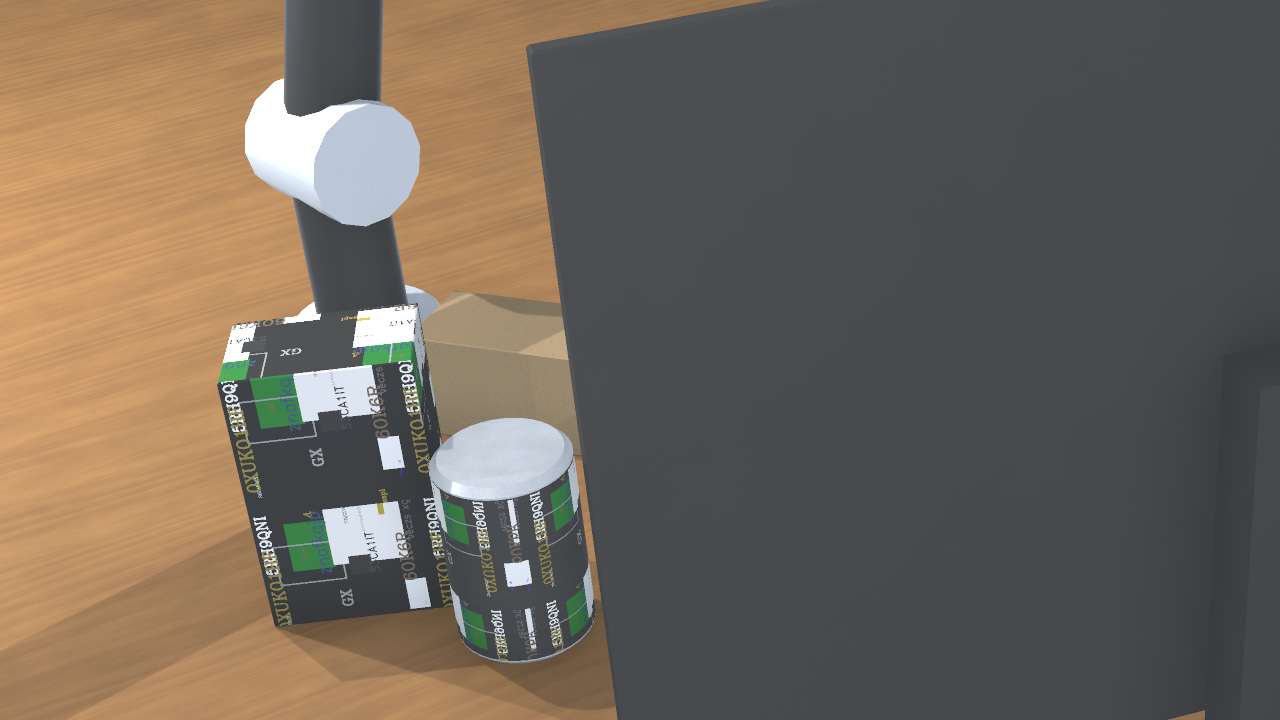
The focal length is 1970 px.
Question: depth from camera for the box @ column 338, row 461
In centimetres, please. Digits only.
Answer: 102.5

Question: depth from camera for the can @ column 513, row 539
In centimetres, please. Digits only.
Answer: 98.3

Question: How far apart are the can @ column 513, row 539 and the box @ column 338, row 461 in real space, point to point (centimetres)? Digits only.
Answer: 11.0

